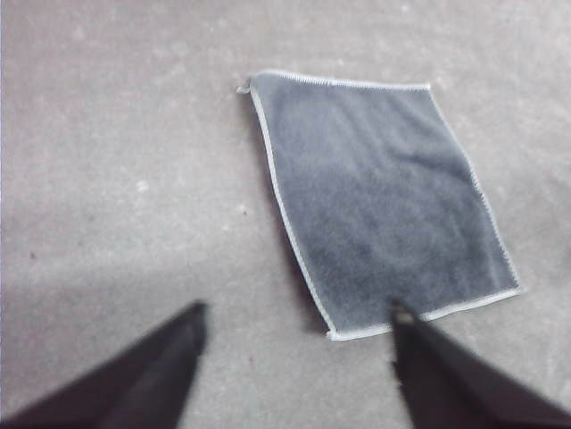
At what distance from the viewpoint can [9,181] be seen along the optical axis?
0.282m

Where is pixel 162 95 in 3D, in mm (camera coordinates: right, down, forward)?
(-117, -104, 356)

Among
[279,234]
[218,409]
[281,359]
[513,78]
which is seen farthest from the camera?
[513,78]

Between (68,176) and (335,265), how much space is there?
212 mm

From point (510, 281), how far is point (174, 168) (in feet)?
1.074

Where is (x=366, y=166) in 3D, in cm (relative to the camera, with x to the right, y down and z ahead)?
(6.7, -4.6, 39.5)

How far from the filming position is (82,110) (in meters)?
0.324

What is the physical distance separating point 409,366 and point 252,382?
0.650ft

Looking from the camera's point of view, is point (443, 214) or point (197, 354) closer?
point (197, 354)

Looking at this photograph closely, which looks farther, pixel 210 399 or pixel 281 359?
pixel 281 359

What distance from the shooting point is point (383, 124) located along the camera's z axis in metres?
0.430

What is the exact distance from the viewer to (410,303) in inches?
13.25

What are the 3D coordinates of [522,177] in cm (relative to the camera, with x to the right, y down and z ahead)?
(26.0, -4.2, 47.0)

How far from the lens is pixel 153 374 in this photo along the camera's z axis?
0.083m

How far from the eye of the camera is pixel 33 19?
346 mm

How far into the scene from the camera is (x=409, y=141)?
432 millimetres

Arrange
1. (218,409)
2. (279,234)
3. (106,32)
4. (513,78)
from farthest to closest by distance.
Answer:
(513,78), (106,32), (279,234), (218,409)

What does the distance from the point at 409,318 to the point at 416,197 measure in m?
0.302

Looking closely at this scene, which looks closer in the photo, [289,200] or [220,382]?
[220,382]

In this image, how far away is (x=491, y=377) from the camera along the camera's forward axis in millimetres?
82

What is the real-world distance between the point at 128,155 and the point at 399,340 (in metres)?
0.276

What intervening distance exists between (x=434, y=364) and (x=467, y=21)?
2.020ft

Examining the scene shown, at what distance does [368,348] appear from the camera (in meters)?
0.312
